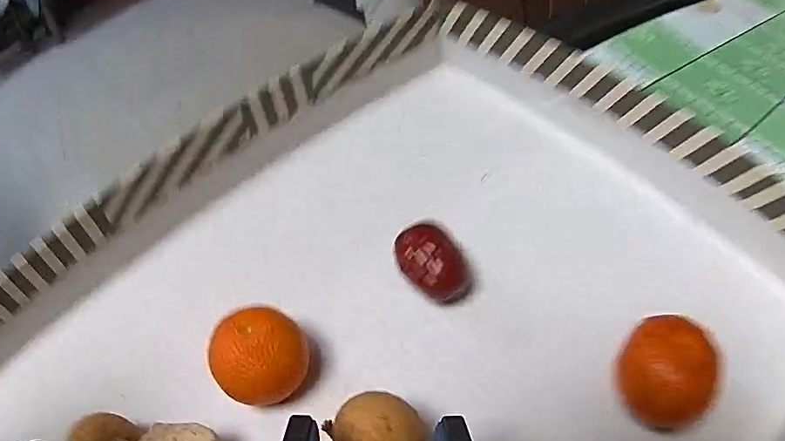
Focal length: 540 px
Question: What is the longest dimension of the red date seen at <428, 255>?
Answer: 2.8cm

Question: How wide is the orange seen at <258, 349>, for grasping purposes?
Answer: 3.1cm

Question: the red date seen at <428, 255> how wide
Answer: 1.9cm

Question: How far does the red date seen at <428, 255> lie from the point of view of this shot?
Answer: 17.2cm

